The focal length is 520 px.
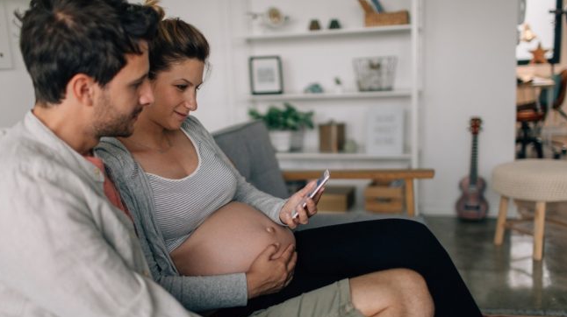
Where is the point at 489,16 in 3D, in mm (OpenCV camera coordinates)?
(1320, -914, 3307)

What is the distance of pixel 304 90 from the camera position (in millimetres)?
3639

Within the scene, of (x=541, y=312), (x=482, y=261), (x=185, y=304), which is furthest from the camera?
(x=482, y=261)

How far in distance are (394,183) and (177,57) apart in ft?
7.75

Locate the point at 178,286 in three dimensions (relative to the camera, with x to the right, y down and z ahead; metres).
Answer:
(-0.23, 0.28, 1.11)

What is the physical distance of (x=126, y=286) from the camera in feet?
2.67

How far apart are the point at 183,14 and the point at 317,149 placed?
1.36 meters

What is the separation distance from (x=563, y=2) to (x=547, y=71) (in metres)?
0.88

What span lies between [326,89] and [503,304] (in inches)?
74.8

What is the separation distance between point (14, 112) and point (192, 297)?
5.47 ft

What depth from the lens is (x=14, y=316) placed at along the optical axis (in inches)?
32.1

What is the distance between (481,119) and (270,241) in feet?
8.16

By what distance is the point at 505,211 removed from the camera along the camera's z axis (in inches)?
116

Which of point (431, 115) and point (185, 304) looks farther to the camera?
point (431, 115)

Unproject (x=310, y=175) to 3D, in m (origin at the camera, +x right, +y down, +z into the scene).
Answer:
(0.12, 0.07, 2.24)

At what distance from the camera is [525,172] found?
269 cm

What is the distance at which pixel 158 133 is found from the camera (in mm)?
1365

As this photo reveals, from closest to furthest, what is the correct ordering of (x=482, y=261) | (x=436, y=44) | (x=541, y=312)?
(x=541, y=312), (x=482, y=261), (x=436, y=44)

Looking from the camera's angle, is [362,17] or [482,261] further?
[362,17]

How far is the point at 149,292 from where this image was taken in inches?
33.2

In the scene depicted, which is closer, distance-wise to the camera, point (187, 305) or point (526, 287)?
point (187, 305)

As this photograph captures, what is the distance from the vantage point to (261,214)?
4.75ft

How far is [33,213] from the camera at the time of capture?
2.47ft
